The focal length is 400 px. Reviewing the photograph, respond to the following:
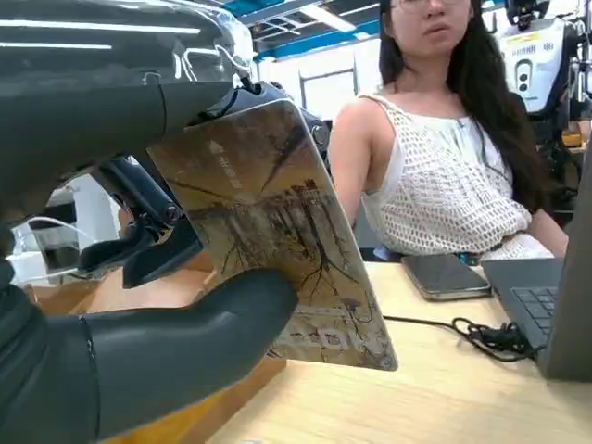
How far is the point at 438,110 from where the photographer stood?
78.5 centimetres

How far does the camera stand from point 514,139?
0.78 m

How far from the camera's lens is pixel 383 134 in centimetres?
76.5

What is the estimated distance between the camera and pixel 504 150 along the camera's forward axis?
784 mm

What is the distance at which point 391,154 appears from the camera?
77.0 cm

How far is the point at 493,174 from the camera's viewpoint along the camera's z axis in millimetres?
773
